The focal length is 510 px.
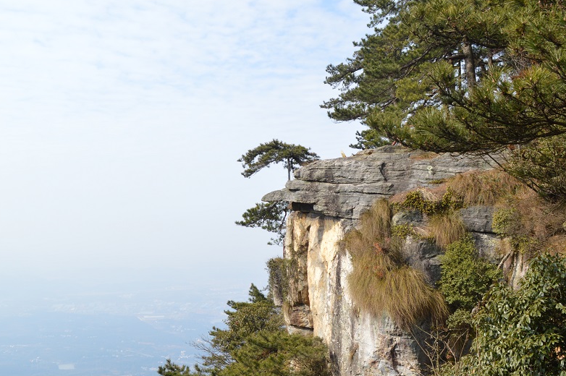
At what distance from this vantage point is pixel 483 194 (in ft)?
35.5

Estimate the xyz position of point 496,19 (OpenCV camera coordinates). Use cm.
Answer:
(300, -238, 723)

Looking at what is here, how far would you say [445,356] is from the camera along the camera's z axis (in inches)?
391

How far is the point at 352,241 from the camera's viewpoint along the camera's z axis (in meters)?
11.4

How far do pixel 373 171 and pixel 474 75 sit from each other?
13.5 ft

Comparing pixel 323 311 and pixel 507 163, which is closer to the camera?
pixel 507 163

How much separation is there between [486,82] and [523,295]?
2474mm

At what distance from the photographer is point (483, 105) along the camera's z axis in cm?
618

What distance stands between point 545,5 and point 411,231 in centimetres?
529

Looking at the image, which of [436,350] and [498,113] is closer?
[498,113]

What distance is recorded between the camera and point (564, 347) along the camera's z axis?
5.25 m

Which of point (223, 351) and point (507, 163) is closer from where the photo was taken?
point (507, 163)

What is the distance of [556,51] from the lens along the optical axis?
523cm

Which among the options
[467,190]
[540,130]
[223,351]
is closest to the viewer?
[540,130]

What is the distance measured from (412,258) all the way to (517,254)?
78.1 inches

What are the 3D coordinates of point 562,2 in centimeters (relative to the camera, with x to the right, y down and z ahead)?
(370, -246, 682)

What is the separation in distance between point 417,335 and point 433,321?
419 millimetres

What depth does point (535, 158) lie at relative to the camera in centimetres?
766

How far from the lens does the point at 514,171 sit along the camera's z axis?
808cm

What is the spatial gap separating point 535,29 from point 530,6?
50.8 inches

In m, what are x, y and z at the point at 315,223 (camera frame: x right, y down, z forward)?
(0.85, 0.93, 13.35)

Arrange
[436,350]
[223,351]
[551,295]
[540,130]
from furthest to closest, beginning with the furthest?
[223,351] > [436,350] > [540,130] > [551,295]

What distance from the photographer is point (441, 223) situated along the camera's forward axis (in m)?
10.7
